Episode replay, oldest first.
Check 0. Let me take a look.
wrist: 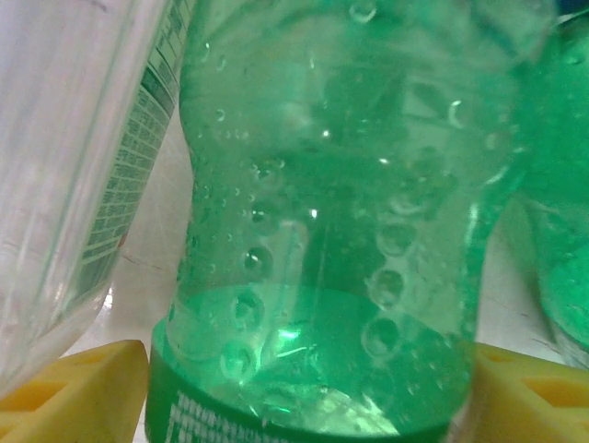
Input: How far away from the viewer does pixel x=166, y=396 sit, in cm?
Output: 6
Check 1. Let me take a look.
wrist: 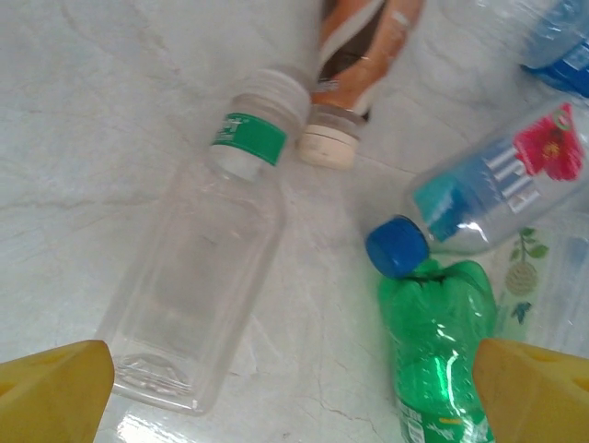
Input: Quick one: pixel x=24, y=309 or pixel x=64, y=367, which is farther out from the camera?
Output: pixel x=24, y=309
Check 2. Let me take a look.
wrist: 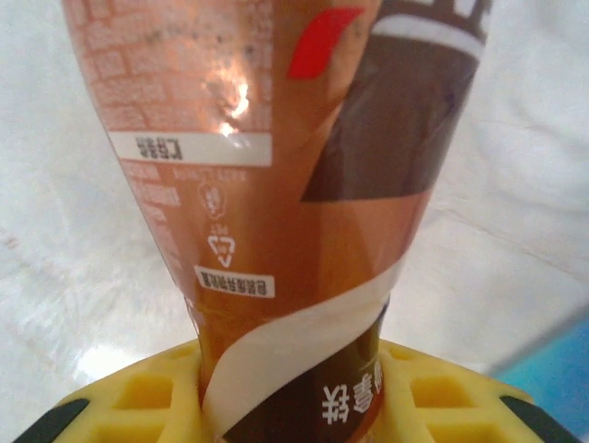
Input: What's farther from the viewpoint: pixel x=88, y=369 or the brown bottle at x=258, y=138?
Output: pixel x=88, y=369
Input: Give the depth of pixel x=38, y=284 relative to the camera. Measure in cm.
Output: 11
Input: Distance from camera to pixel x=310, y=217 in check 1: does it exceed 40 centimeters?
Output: no
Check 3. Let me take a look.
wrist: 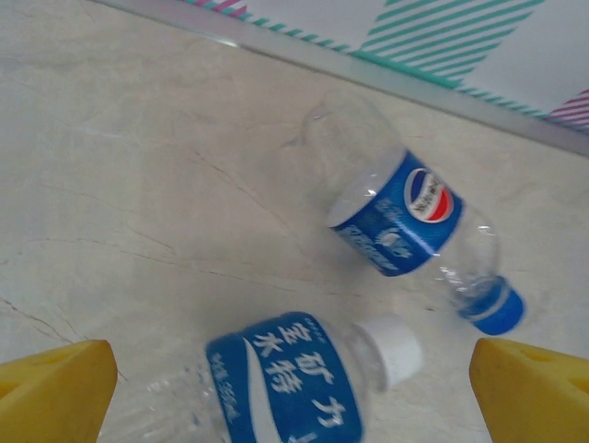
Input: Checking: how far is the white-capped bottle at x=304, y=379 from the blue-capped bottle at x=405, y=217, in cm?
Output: 8
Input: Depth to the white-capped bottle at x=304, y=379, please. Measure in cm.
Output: 13
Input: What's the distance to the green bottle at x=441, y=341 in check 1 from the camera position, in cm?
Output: 18
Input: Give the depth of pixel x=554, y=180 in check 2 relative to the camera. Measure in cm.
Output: 13
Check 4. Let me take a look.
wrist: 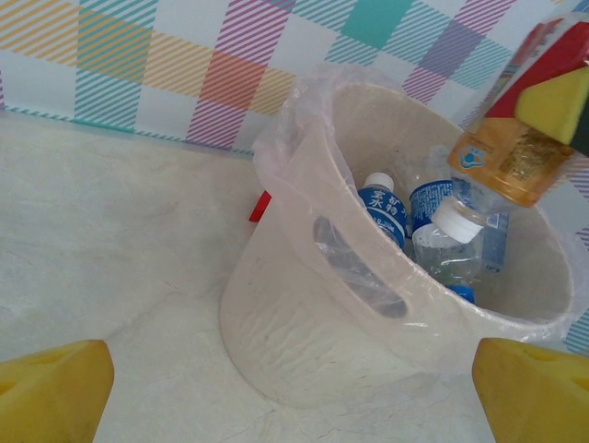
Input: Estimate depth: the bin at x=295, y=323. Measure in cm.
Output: 31
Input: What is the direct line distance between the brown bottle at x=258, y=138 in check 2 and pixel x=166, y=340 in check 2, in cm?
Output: 10
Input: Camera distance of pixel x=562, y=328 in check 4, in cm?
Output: 25
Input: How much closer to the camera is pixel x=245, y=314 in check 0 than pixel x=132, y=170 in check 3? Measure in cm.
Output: 13
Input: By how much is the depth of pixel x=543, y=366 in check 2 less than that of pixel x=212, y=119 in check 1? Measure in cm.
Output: 8
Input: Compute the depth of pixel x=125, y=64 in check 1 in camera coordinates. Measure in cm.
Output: 20
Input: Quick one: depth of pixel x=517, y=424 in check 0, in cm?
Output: 6
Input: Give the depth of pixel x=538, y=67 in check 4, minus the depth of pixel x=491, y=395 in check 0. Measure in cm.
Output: 12
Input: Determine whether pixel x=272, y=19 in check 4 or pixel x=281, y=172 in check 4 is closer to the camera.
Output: pixel x=281, y=172 in check 4
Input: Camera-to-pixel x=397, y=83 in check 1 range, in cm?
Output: 24
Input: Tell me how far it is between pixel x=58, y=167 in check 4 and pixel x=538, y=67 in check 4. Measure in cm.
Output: 54
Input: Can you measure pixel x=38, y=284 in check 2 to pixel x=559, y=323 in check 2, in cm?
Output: 18
